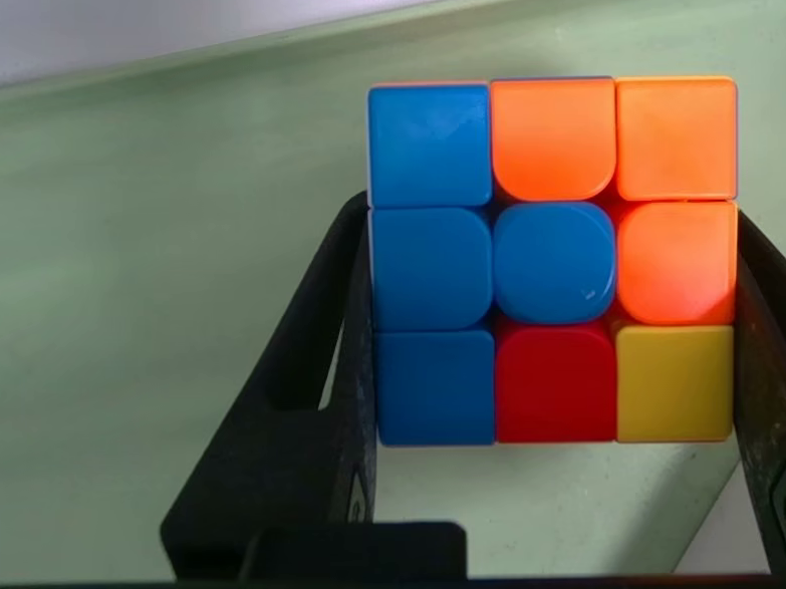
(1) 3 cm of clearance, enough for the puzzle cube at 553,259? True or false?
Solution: False
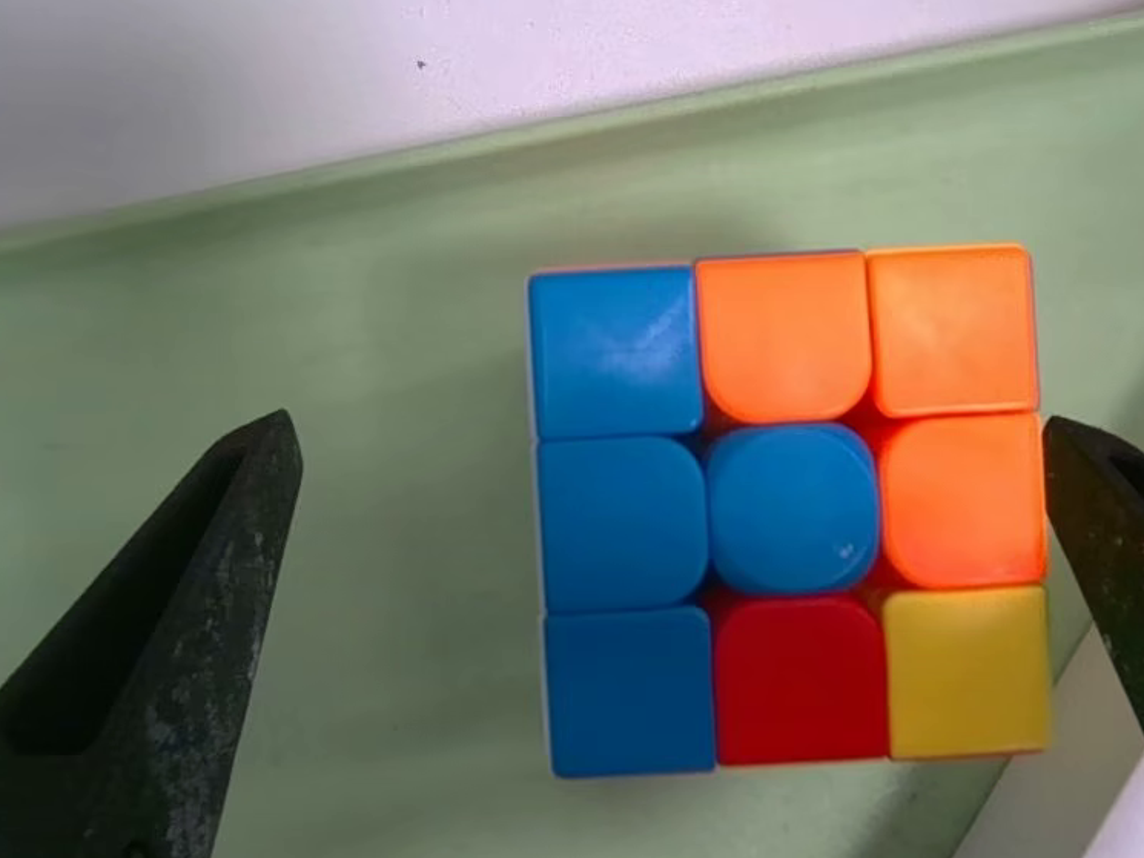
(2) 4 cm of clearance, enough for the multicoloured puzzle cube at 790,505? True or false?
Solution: False
